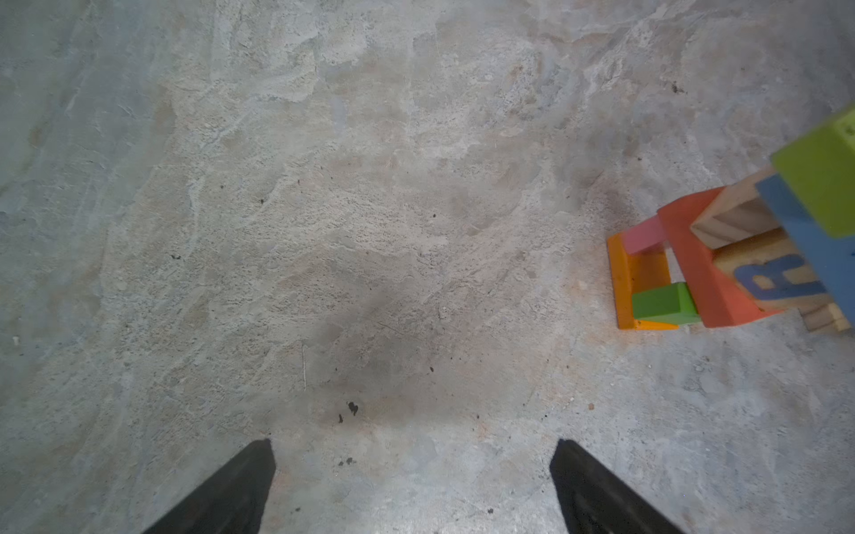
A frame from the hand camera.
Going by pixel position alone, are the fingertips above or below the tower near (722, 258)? below
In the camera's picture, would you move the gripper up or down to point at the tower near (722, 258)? up
